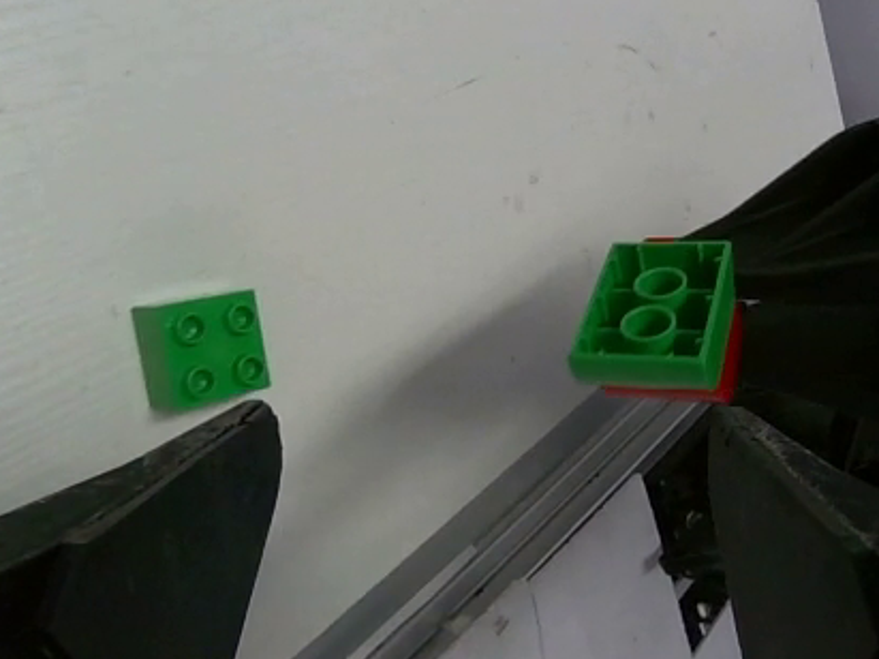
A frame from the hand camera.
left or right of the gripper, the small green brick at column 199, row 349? left
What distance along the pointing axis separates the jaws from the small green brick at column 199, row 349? roughly 0.071 meters
